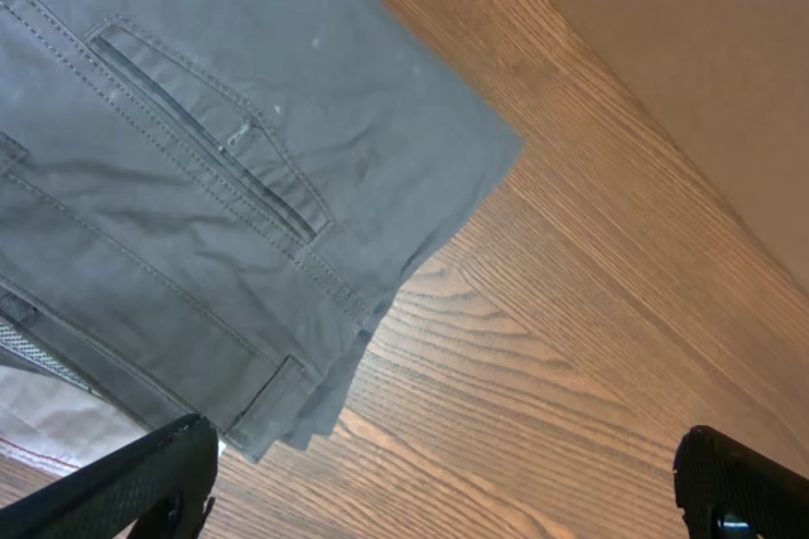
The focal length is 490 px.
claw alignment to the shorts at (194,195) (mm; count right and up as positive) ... (-123, +2)
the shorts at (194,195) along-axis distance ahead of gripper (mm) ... 155
